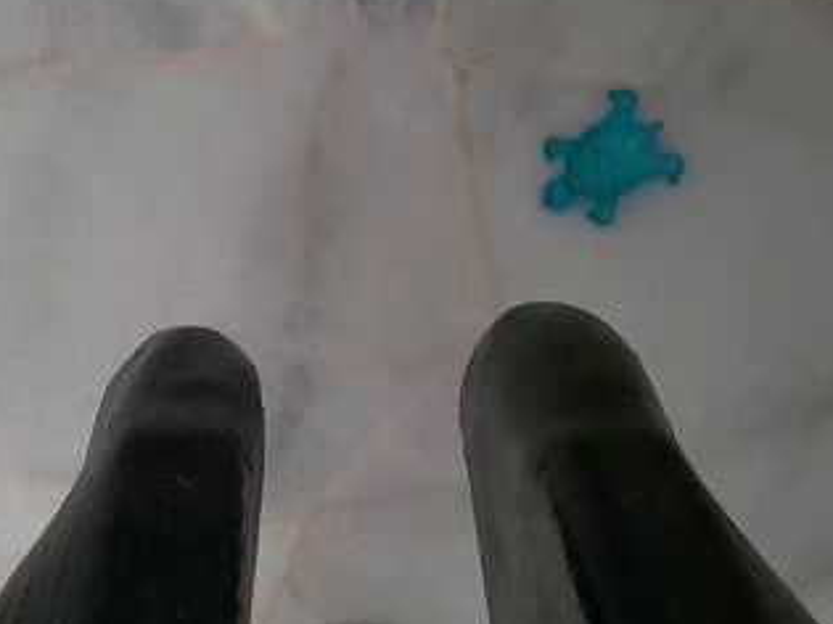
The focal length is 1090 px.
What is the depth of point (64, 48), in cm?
69.2
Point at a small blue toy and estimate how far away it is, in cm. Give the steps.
Location: (614, 154)
Opposite edges: (550, 207), (662, 123)
Size in pixels = √((662 − 550)² + (207 − 123)²) = 140 px
True size ≈ 9.1 cm
Distance from the camera = focal length × true size / size in pixels = 1090 × 9.1 / 140 = 70.8 cm
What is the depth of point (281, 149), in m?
0.688
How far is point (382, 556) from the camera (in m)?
0.660
